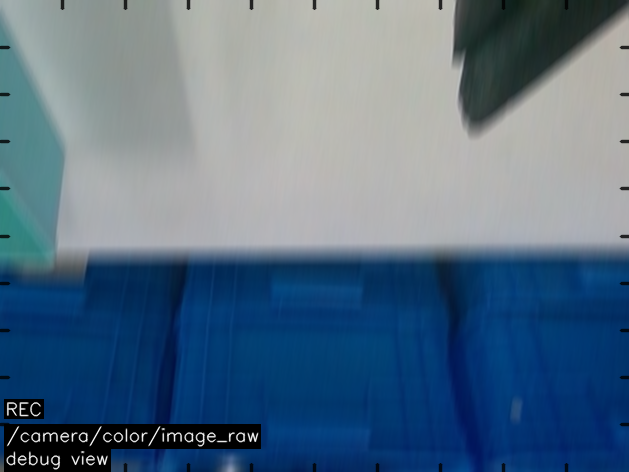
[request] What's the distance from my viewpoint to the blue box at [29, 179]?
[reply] 0.381m
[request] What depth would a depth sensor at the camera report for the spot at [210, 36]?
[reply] 0.380m
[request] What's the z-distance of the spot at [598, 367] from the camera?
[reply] 0.597m
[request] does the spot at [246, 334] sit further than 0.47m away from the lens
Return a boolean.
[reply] true
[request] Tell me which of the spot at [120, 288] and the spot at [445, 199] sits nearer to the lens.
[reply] the spot at [445, 199]
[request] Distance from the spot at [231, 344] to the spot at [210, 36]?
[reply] 0.343m
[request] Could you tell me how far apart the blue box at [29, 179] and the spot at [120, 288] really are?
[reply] 0.314m
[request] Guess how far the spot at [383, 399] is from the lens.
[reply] 0.598m
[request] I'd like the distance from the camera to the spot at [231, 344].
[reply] 0.616m
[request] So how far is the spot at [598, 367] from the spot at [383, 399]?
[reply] 0.214m
